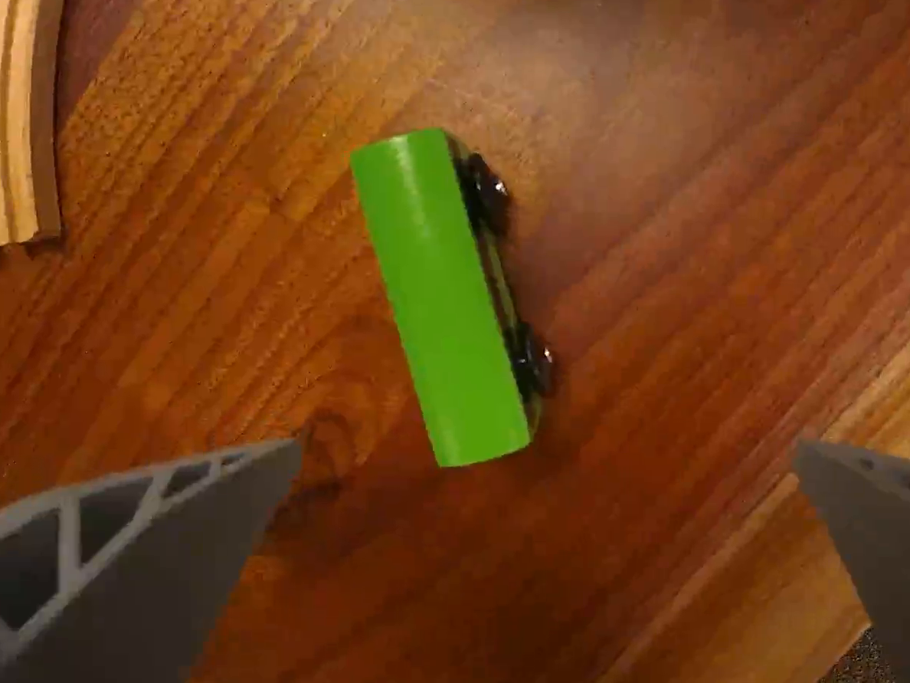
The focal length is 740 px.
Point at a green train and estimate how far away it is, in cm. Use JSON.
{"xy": [440, 297], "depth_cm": 15.4}
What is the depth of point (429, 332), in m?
0.155
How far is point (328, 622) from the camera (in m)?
0.200
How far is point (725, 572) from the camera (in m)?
0.190
